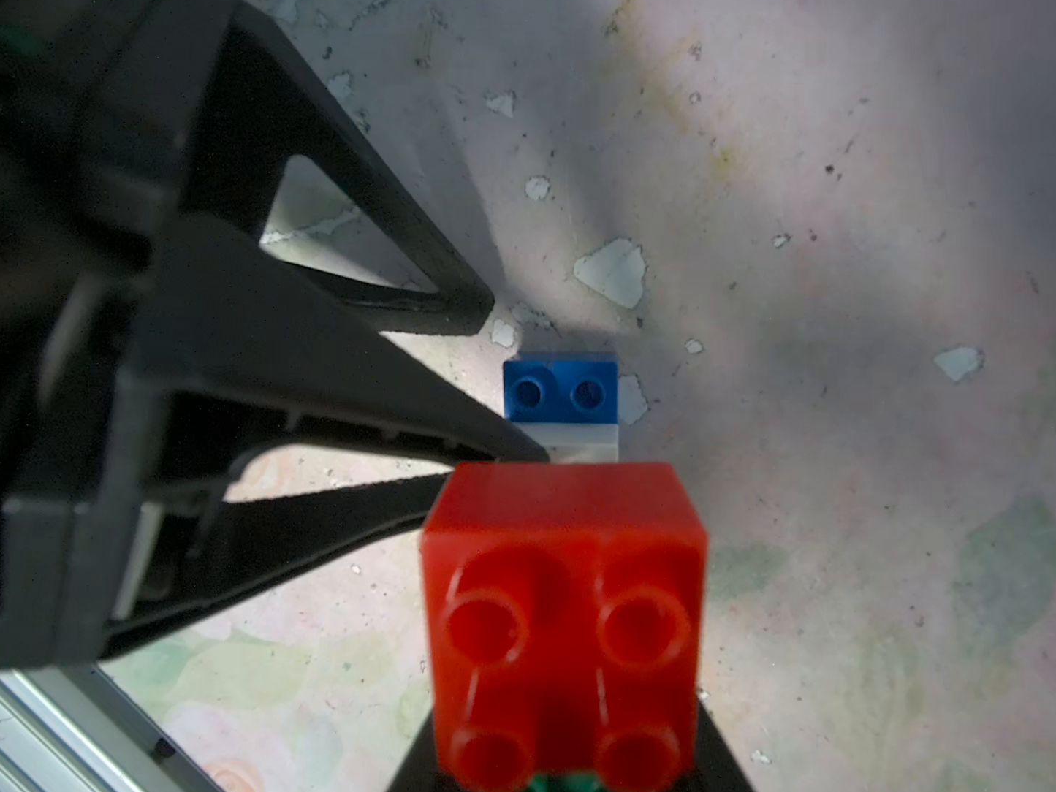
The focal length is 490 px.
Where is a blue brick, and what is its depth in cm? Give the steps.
Position in the image: (558, 389)
Endpoints: (503, 388), (617, 388)
Size in pixels = 617 - 503 = 114 px
Actual size ≈ 3.1 cm
Depth = focal length · actual size / size in pixels = 490 · 3.1 / 114 = 13.3 cm
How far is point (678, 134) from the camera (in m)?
0.139
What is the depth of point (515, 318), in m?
0.154
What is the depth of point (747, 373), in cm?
14.9
